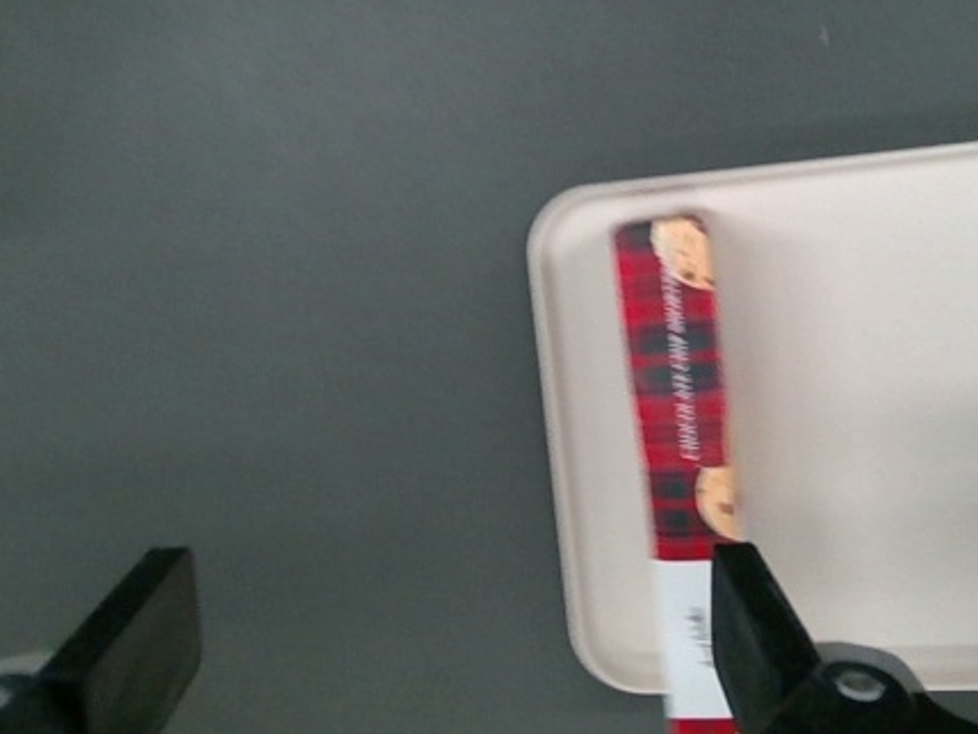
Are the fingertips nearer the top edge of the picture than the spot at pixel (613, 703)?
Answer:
yes
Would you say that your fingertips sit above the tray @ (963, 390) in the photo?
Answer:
no
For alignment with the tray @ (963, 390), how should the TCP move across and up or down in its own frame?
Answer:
right 22.3 cm, down 4.7 cm
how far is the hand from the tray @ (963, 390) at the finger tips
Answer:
33.2 cm
